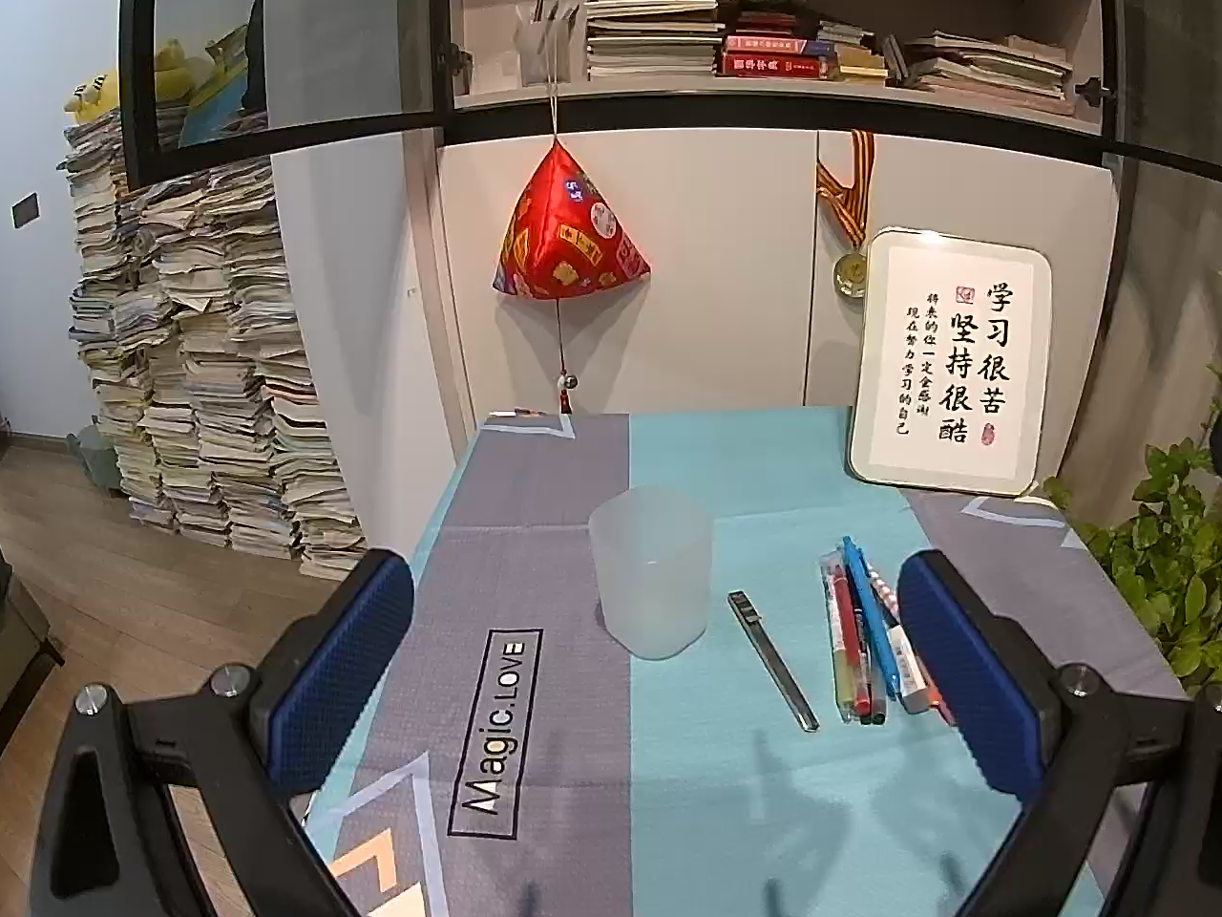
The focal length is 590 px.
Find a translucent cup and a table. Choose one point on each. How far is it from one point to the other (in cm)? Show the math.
Translucent cup: pixel (651, 572), depth ≈ 32.4 cm
Table: pixel (565, 863), depth ≈ 22.4 cm
Gap across the image ≈ 14.6 cm
Depth gap = 32.4 − 22.4 = 10.0 cm
Distance = √(gap across the image² + depth gap²) = √(14.6² + 10.0²) = 17.7 cm
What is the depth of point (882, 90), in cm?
69.1
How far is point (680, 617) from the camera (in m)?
0.348
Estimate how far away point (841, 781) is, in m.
0.266
